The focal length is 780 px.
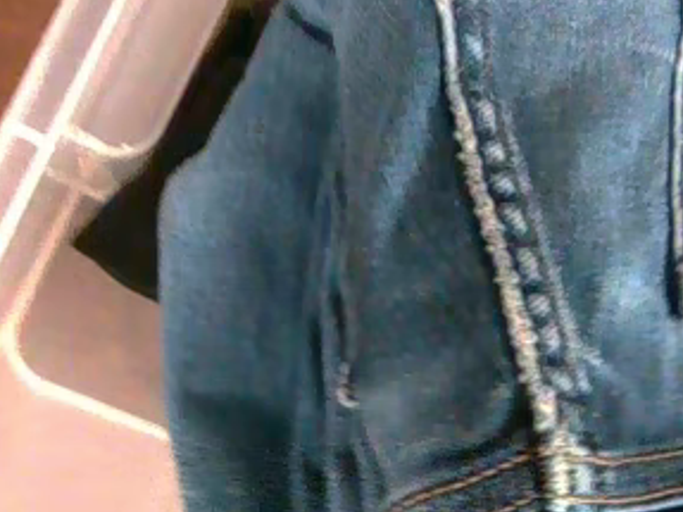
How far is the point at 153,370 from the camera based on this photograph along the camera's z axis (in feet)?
0.93

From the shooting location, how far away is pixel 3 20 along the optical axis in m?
0.26

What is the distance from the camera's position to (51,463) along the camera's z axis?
0.27m

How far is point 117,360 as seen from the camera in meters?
0.28

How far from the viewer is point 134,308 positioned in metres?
0.28

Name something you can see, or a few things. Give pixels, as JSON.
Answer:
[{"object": "jeans", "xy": [615, 296]}]

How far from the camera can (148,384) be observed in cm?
28.2

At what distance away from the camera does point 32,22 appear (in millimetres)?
260
